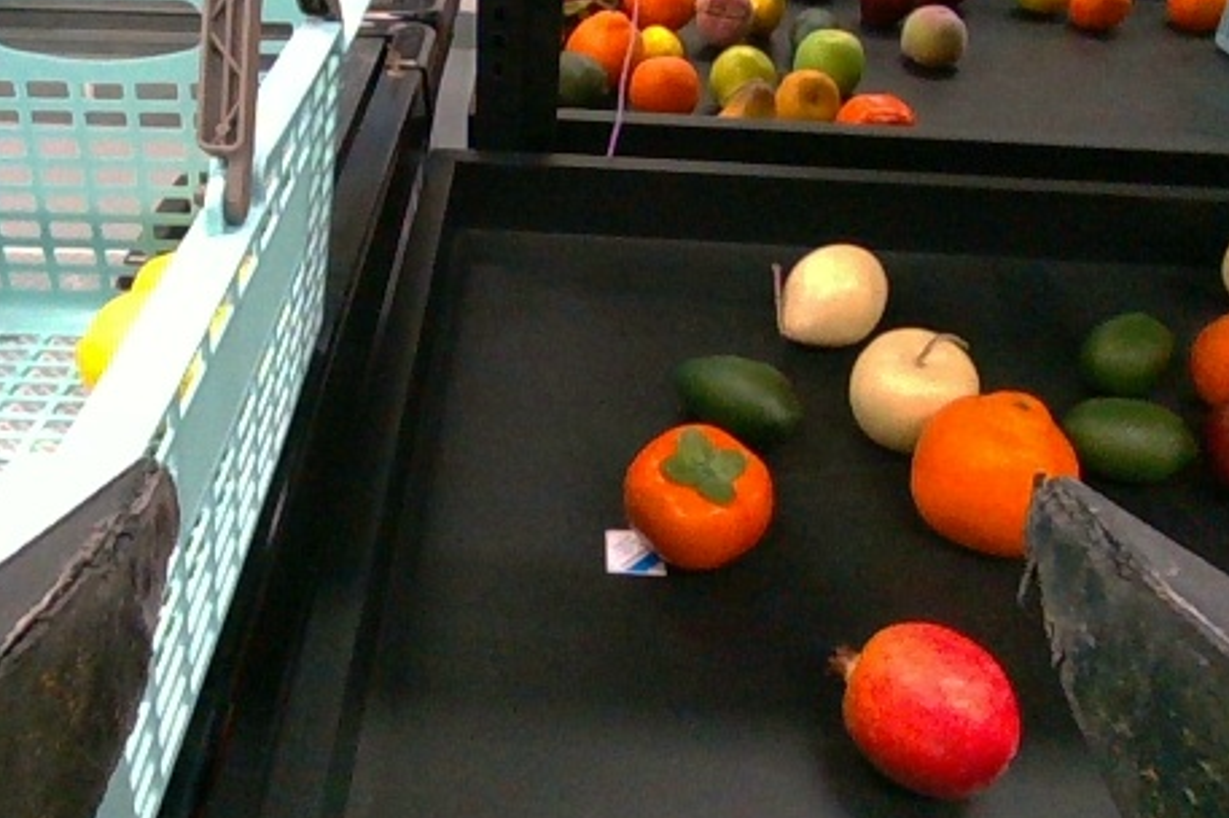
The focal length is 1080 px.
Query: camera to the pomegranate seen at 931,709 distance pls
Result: 48.9 centimetres.
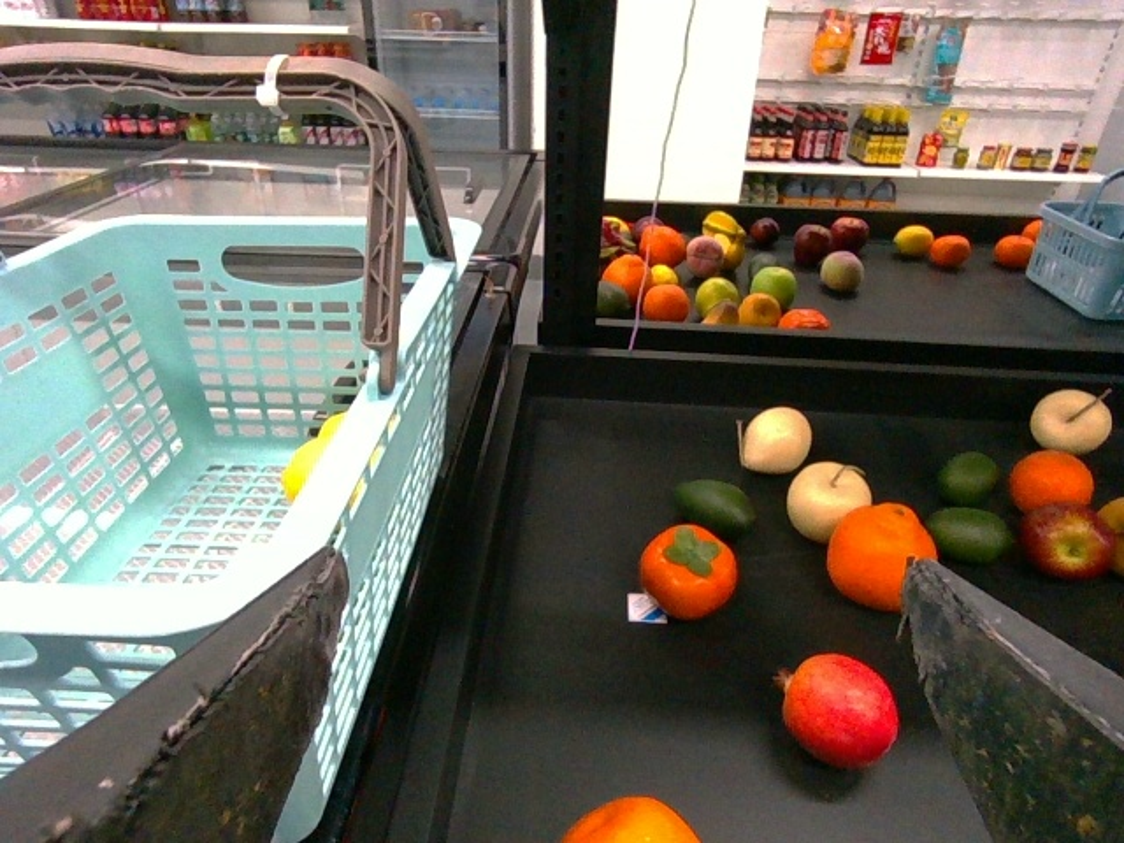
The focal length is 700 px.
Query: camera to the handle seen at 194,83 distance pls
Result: 27.9 centimetres.
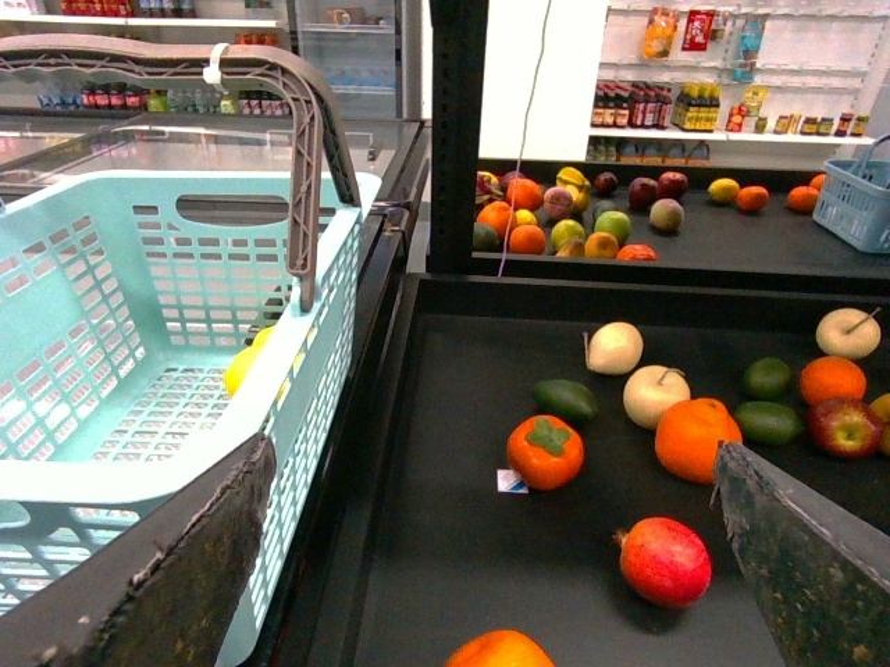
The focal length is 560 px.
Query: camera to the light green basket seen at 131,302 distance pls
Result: 52.4 centimetres.
